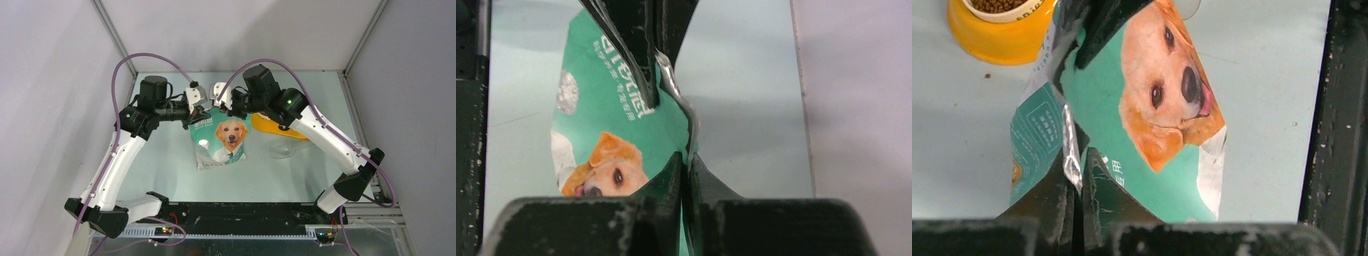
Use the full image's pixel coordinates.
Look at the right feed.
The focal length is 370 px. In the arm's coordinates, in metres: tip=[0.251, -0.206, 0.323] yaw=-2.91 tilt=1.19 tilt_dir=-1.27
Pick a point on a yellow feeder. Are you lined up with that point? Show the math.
Yellow feeder: at (1003, 37)
Going straight down, the gripper lands at: (1080, 153)
Gap right in the picture ≈ -0.154 m
Gap up in the picture ≈ 0.216 m
Picture right, in the arm's axes = (cos(yaw), sin(yaw)) = (cos(-2.91), sin(-2.91)) = (-0.973, -0.230)
Picture up, in the arm's axes = (-sin(yaw), cos(yaw)) = (0.230, -0.973)
Move = gap right × picture right + gap up × picture up = -0.154 × (-0.973, -0.230) + 0.216 × (0.230, -0.973) = (0.200, -0.175) m
Goal = tip + move = (0.251, -0.206) + (0.200, -0.175) = (0.451, -0.381) m
Length of the move = √(0.200² + (-0.175)²) = 0.266 m
Lined up (within 0.02 m)? 0.266 ≥ 0.02, so no
